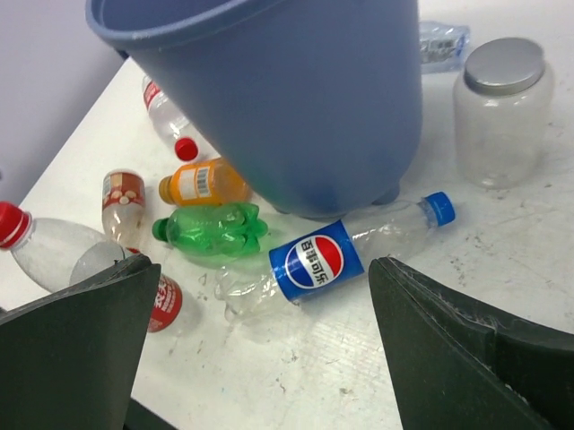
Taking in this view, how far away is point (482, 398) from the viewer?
74mm

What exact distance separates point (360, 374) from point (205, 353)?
0.164 metres

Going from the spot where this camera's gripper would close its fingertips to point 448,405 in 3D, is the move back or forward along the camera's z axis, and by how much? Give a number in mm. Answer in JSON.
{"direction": "back", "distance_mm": 62}

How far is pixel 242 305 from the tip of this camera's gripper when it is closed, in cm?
25.1

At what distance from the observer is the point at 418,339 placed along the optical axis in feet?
0.343

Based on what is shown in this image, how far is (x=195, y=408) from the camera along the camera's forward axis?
1.253ft

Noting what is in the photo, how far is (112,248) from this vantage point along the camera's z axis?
1.099 ft

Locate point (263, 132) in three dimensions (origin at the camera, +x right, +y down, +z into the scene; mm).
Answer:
(-18, -61, 286)

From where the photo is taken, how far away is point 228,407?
0.371 m

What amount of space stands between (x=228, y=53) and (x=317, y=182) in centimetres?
15.5

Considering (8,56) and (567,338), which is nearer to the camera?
(567,338)

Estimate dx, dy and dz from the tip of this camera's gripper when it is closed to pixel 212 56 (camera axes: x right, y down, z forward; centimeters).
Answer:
(-3.3, -10.9, 7.2)

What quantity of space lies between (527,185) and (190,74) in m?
0.324

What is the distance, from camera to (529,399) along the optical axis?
0.061 metres

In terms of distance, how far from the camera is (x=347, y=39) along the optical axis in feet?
0.770

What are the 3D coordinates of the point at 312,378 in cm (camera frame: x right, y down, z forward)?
(2.3, 15.0, 35.8)

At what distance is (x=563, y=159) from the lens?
37.6 cm

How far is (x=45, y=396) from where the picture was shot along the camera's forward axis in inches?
2.89

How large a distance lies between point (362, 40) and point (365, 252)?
182 mm

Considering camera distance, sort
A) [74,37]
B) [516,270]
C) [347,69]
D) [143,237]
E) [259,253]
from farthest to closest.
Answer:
[74,37] > [143,237] > [259,253] > [516,270] > [347,69]

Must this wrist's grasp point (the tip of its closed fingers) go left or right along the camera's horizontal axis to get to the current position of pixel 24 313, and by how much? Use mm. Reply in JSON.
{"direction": "left", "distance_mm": 48}

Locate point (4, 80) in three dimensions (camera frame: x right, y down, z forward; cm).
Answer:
(-50.9, -24.3, 67.0)

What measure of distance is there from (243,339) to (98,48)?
28.68 inches

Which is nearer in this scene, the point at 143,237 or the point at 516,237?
the point at 516,237

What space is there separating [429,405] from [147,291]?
0.095m

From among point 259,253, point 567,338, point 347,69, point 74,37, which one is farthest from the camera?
point 74,37

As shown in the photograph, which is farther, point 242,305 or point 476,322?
point 242,305
